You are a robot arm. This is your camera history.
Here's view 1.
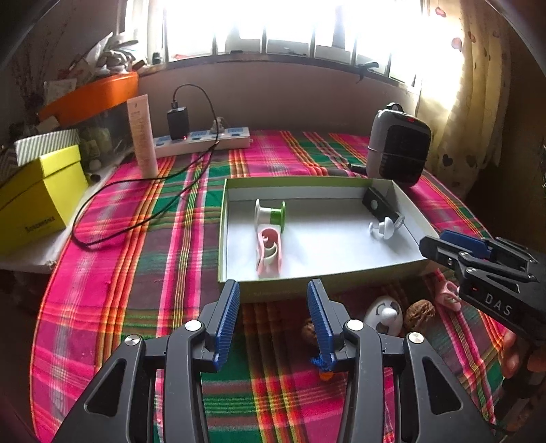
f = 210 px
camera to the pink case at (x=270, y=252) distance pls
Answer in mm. About 196 mm.
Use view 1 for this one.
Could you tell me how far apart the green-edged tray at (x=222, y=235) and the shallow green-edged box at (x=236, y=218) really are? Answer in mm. 59 mm
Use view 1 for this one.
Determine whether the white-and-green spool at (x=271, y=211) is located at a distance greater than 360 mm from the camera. no
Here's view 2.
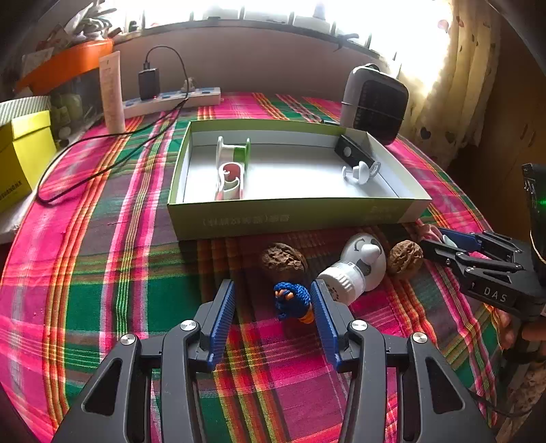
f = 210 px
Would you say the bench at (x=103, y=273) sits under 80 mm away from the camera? no
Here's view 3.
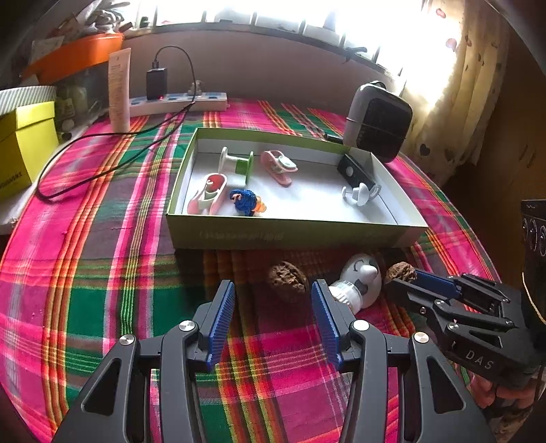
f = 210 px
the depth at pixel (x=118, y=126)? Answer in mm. Maybe 237 mm.
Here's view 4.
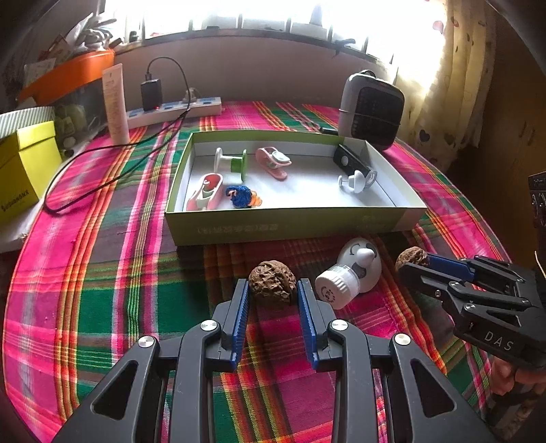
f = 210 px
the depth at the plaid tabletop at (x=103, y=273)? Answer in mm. Close to 128 mm.
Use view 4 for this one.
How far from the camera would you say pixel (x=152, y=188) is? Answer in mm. Somewhere near 201 mm.
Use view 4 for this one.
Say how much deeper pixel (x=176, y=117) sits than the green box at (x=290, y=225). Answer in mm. 189 mm more distance.
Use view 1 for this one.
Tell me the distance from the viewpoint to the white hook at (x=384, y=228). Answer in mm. I'd estimate 222 mm.
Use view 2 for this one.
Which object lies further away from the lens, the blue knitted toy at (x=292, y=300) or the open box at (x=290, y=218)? Farther: the open box
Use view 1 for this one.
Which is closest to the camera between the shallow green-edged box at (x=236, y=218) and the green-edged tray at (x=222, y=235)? The green-edged tray.
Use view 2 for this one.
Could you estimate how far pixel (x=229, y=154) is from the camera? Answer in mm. 186 mm from the camera.
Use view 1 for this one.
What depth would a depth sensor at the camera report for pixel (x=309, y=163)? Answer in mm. Roughly 367 mm.
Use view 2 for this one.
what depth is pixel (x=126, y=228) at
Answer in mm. Around 143 mm.
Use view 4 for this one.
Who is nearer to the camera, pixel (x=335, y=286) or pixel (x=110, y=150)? pixel (x=335, y=286)
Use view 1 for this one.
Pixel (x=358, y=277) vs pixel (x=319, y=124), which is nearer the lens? Closer: pixel (x=358, y=277)
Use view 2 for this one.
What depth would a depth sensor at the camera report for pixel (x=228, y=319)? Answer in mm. Depth: 95 mm.
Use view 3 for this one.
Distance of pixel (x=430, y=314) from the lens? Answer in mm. It's roughly 100 mm from the lens.
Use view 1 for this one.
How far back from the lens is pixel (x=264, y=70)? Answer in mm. It's 455 mm away.
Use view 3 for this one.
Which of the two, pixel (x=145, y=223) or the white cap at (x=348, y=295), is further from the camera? Pixel (x=145, y=223) sits farther back.
